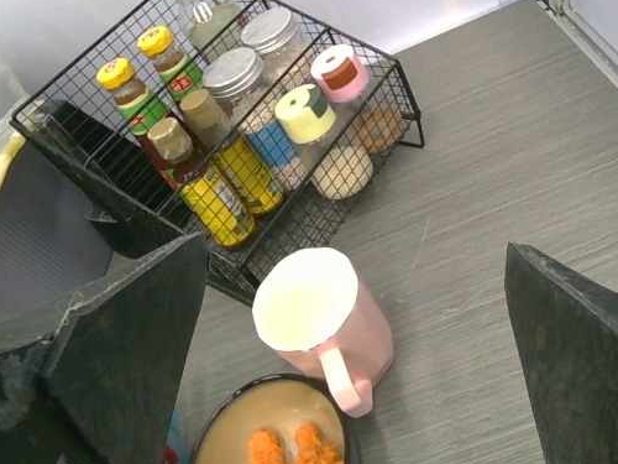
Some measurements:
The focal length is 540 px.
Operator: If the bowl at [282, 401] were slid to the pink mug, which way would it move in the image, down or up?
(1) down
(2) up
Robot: 2
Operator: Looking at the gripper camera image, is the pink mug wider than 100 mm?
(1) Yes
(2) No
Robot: 2
